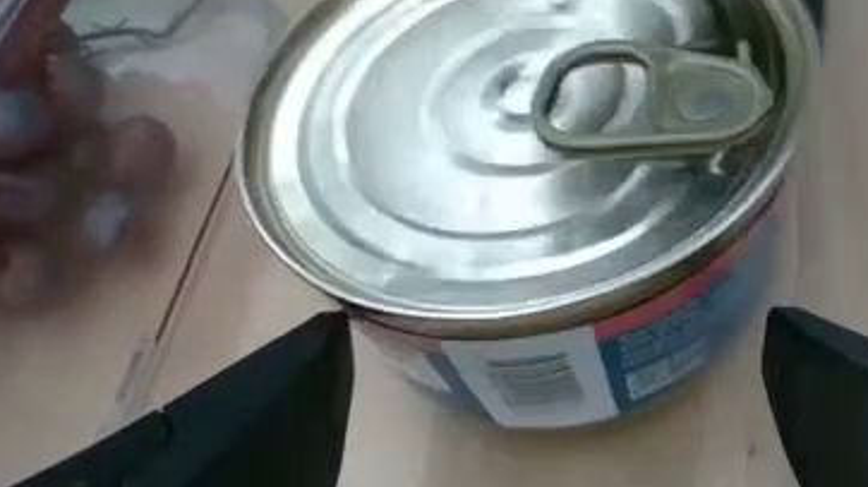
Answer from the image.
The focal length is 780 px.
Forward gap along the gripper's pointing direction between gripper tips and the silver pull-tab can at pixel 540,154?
1.0 centimetres
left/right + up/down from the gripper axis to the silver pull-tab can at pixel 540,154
Left 0.2 centimetres; up 2.4 centimetres
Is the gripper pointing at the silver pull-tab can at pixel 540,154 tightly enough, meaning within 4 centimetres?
Yep
